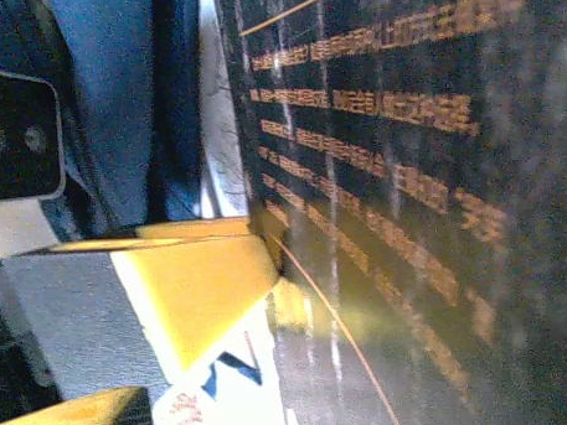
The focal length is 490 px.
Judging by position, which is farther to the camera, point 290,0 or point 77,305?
point 77,305

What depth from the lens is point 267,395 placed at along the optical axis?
291mm

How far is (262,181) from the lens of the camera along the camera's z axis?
0.140m

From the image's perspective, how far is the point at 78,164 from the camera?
9.21 inches

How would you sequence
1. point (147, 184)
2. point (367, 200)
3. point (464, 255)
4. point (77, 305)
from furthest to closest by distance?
1. point (147, 184)
2. point (77, 305)
3. point (367, 200)
4. point (464, 255)

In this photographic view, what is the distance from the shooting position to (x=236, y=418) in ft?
1.408

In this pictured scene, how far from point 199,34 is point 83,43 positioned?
46 millimetres

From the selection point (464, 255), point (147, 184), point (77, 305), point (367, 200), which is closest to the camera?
point (464, 255)

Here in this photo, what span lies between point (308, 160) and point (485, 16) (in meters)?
0.056

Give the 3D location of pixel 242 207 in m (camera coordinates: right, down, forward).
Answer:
(-0.019, -0.002, 0.223)

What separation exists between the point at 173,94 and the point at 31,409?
0.142 metres

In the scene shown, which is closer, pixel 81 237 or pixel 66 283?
pixel 66 283

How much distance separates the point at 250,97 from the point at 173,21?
8.4 centimetres

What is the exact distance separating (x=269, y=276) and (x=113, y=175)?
0.132 metres

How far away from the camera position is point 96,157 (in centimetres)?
22.3

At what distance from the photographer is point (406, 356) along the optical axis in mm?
81

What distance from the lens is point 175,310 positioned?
0.116 metres

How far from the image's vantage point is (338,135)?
0.086m

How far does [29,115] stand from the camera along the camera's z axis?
17.2 cm

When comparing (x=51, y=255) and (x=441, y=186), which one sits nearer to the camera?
(x=441, y=186)

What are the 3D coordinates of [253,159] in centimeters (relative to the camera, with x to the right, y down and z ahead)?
(-0.9, -1.6, 14.3)

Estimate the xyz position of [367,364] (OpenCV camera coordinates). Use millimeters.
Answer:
(17, 31, 97)

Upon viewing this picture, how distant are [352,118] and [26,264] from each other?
0.093 metres
